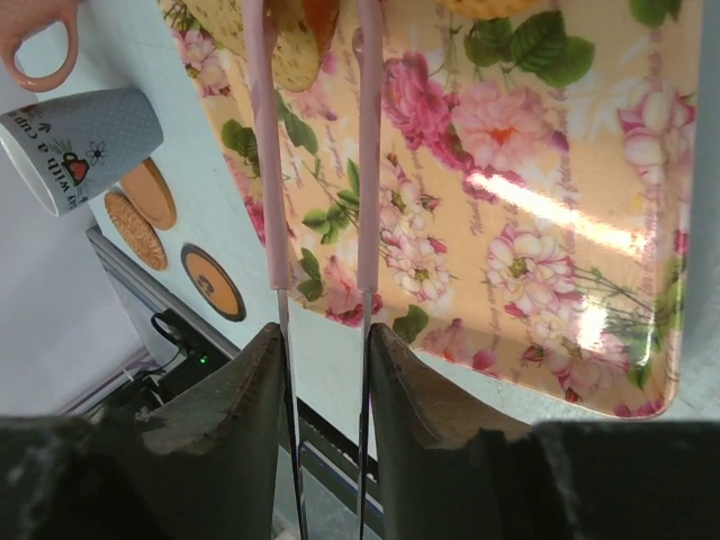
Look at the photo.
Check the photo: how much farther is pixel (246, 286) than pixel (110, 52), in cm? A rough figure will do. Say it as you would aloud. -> six centimetres
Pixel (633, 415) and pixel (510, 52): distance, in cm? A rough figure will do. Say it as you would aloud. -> thirteen centimetres
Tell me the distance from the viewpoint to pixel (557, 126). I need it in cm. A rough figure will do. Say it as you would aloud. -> fifteen centimetres
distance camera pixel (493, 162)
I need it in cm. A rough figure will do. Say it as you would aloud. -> seventeen centimetres
